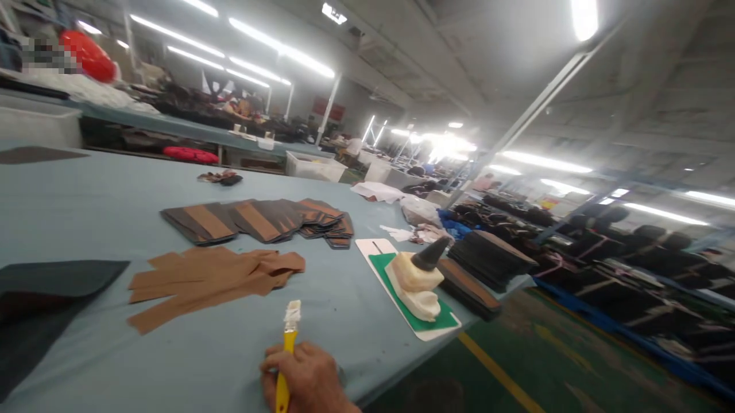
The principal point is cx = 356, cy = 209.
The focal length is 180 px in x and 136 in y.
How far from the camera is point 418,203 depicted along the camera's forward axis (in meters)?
1.089

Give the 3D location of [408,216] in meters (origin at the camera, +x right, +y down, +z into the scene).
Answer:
(0.301, 0.057, 1.047)

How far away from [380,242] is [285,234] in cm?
37.0

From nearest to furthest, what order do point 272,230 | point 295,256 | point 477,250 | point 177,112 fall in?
point 295,256 → point 272,230 → point 477,250 → point 177,112

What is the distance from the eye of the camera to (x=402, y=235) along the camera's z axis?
0.854 metres

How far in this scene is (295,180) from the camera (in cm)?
112.7

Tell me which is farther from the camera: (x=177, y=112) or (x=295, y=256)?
(x=177, y=112)

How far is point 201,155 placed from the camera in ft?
5.636

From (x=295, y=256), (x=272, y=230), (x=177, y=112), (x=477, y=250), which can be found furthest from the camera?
(x=177, y=112)

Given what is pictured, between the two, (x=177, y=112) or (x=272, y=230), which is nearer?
(x=272, y=230)

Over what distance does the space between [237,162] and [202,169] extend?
2172 millimetres

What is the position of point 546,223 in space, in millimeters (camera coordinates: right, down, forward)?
(3093, 316, 2964)

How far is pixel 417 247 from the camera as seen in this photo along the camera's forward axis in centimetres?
80.1

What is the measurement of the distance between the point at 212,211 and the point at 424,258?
67.5cm

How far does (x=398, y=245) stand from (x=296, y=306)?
0.533 metres

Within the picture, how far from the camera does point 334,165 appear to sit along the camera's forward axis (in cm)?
242.8

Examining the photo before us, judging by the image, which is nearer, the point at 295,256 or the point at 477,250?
the point at 295,256

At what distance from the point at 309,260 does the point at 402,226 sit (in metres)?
0.598

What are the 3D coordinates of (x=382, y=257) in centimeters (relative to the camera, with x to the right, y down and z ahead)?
(9.1, 22.4, 63.6)

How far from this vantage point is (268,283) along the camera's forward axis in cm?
41.4

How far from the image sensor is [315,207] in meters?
0.731

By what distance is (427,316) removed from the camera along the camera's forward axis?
0.437 m

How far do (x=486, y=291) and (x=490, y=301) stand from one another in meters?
0.036
